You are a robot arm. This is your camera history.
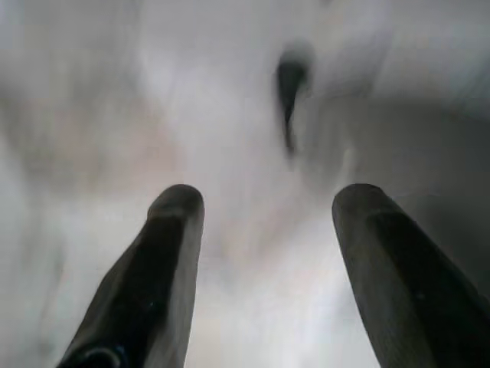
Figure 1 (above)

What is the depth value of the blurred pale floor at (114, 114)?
60.6 cm
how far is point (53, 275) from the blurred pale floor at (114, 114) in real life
43.5 cm
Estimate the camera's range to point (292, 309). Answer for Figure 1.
69.0 cm
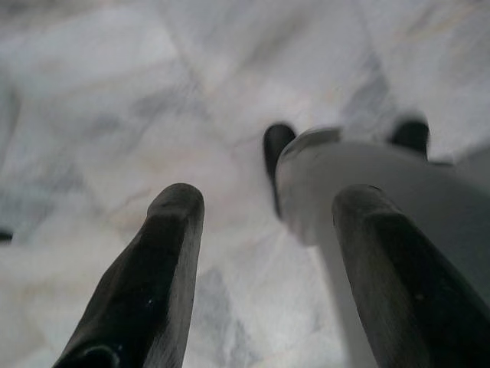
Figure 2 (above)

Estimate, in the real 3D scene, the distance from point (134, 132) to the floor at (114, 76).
10.6 cm
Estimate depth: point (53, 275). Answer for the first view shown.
74.8 cm
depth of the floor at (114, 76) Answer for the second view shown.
57.7 cm
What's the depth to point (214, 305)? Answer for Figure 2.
65.7 cm
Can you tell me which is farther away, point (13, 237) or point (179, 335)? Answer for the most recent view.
point (13, 237)
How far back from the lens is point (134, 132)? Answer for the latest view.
59.6 cm
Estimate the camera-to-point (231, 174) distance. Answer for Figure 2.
61.1 cm
